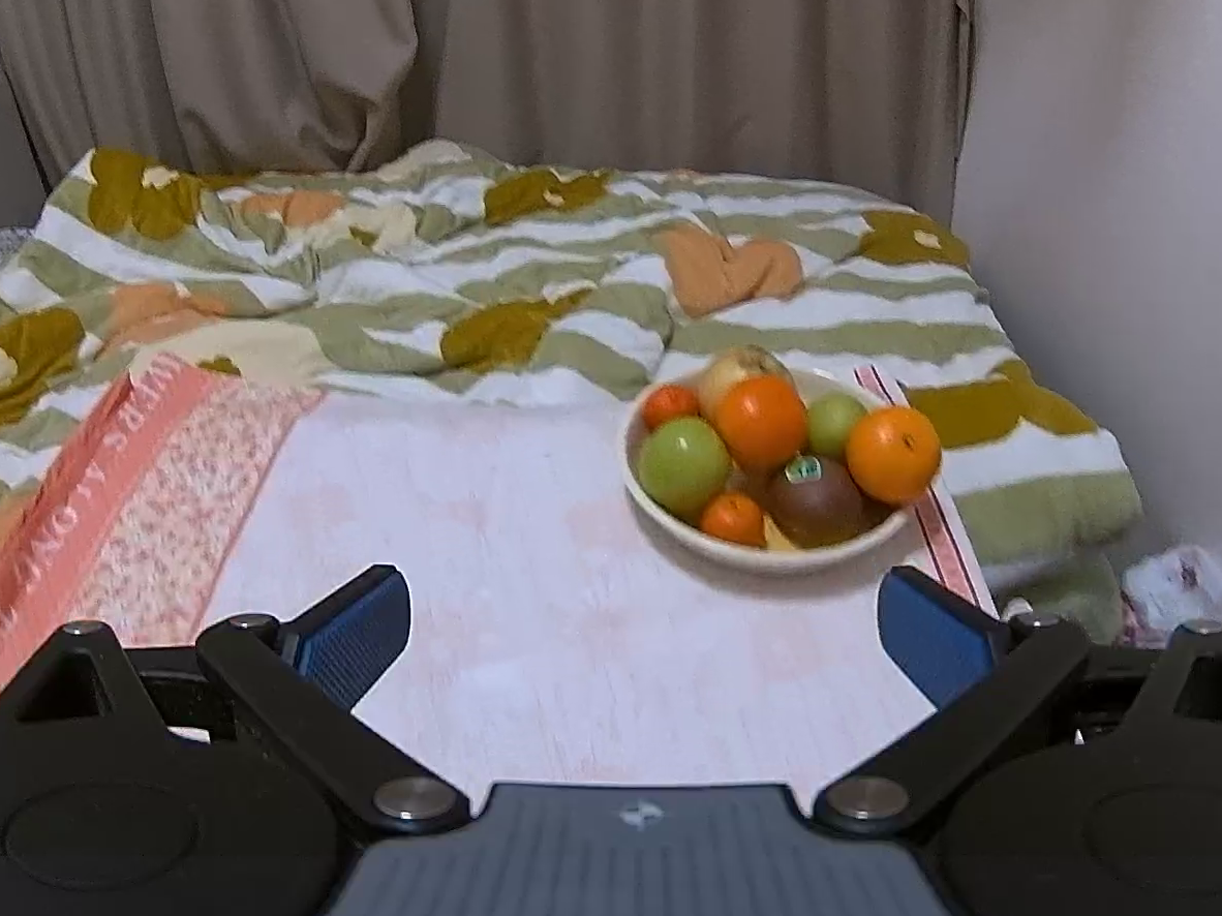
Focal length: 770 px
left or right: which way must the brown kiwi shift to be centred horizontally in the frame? left
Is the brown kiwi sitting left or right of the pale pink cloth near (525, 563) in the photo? right
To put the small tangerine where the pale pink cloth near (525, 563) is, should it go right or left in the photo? left
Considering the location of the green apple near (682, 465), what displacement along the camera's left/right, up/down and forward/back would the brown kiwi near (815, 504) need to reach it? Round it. 3 in to the left, 1 in up, 0 in forward
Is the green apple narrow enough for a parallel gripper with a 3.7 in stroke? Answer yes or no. yes
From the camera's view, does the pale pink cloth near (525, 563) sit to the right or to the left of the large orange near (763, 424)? left
